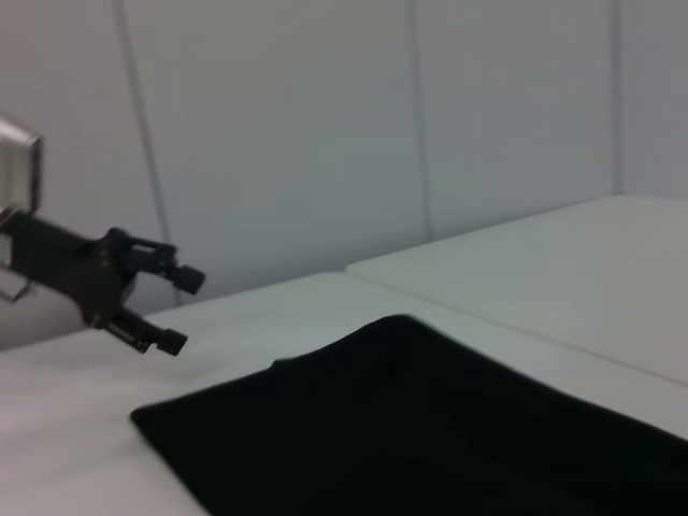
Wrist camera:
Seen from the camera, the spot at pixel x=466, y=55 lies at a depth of 0.987 m.
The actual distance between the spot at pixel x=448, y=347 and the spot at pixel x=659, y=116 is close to 0.721 m.
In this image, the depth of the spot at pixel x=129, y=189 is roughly 0.806 m.
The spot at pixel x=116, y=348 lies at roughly 0.676 m from the camera.
